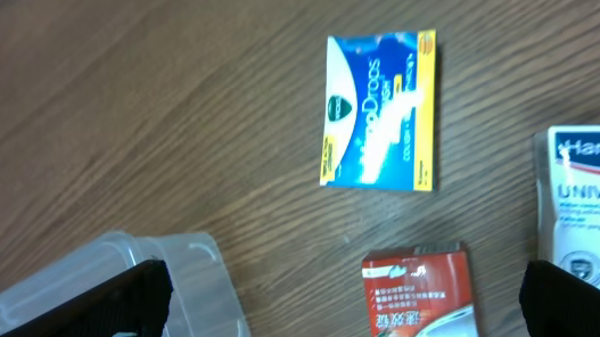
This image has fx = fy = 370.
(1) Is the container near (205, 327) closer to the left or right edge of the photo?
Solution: Left.
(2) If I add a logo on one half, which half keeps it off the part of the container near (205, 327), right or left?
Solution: Right.
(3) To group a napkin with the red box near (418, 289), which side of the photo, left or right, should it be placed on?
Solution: Right.
